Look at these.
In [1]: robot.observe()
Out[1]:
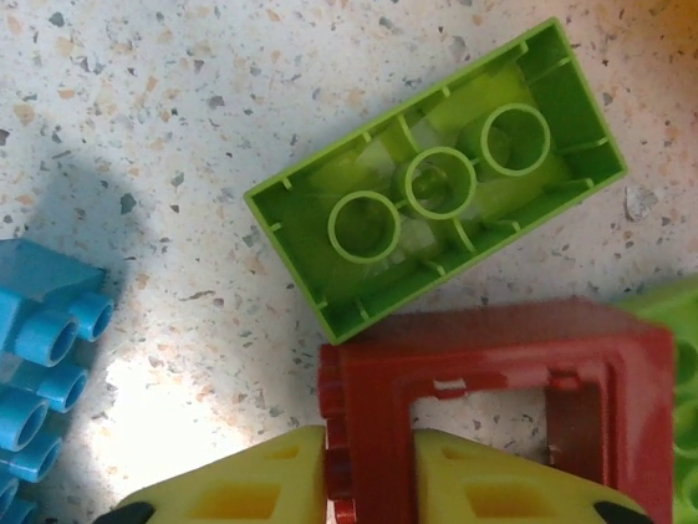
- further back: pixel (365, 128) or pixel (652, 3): pixel (652, 3)
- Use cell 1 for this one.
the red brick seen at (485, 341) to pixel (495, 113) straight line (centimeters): 4
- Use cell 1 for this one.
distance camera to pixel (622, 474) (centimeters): 8
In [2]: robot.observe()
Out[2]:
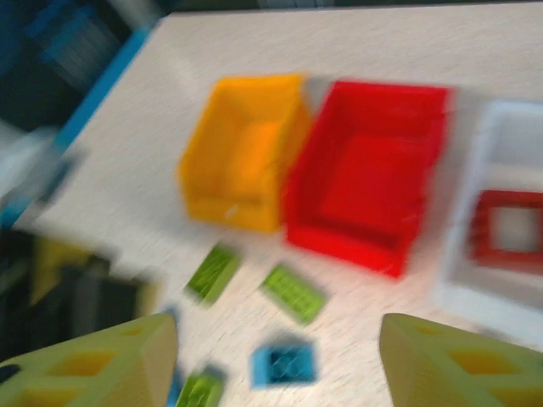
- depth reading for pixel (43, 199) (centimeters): 19
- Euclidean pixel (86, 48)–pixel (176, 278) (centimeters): 55
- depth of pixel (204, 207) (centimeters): 38
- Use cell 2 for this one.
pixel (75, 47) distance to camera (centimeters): 65
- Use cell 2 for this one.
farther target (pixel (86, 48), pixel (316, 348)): pixel (86, 48)
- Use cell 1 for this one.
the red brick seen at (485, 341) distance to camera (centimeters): 8
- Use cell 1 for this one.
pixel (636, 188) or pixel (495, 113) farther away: pixel (636, 188)
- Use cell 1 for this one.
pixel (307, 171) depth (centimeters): 9
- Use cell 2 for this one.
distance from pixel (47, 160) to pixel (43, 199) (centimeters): 2
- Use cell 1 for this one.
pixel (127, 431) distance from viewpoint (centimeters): 11
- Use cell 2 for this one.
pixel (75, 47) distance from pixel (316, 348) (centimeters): 71
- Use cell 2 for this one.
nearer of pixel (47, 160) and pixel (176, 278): pixel (47, 160)
